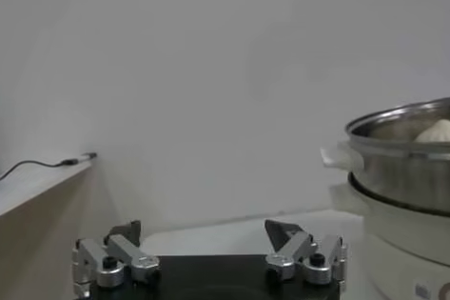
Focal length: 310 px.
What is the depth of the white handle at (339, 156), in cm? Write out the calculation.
True size ≈ 4.7 cm
Endpoints: (322, 156), (361, 156)
Apparent size = 361 - 322 = 39 px
Distance from the camera = focal length * true size / apparent size = 310 * 4.7 / 39 = 37.4 cm
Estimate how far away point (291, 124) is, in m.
0.67
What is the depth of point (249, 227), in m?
0.69
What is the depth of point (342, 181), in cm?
67.9
